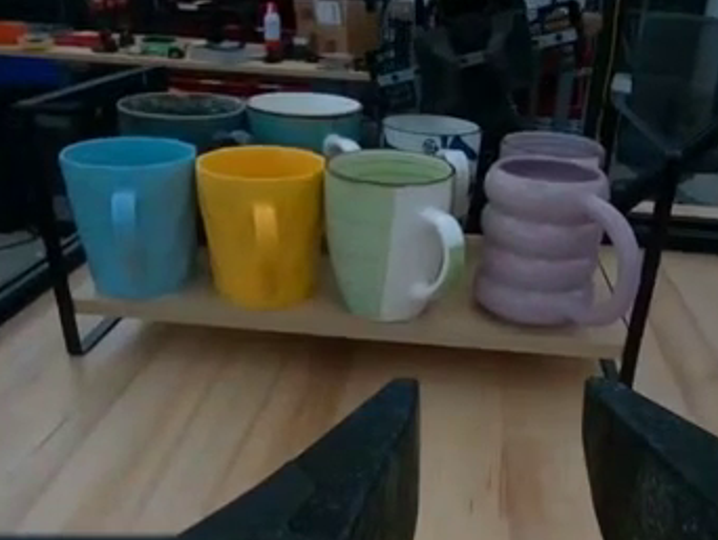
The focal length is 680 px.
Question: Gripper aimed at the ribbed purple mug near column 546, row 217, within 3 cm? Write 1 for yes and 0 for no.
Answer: 0

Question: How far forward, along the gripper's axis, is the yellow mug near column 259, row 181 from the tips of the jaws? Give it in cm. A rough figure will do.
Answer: 33 cm

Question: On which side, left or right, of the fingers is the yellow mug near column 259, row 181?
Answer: left

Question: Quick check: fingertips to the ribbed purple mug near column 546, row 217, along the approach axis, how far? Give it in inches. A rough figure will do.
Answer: 13 in

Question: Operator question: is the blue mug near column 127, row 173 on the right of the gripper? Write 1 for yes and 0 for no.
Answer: 0

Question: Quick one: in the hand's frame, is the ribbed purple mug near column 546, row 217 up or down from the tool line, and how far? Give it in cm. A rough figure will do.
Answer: down by 5 cm

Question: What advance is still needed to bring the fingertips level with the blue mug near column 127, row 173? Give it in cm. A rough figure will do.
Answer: 34 cm

